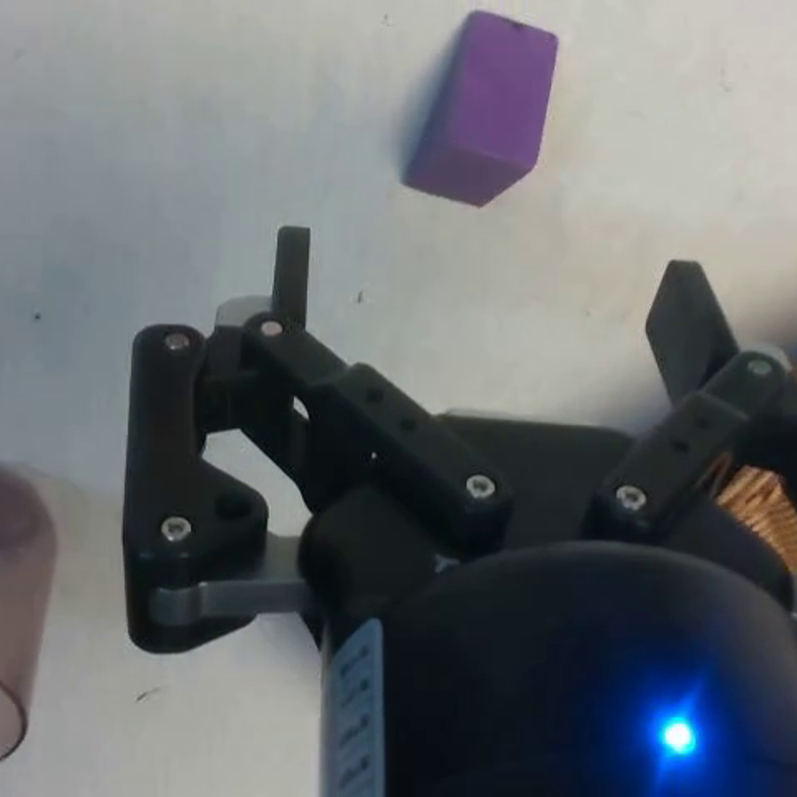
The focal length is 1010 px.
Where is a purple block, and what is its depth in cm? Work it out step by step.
Pixel: (479, 145)
Edges: (441, 94), (541, 133)
Apparent span = √((541 − 441)² + (133 − 94)²) = 107 px
Actual span ≈ 3.2 cm
Distance from the camera = focal length × actual span / apparent span = 1010 × 3.2 / 107 = 30.2 cm
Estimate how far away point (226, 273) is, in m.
0.351
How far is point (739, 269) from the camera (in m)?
0.364
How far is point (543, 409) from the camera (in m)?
0.400
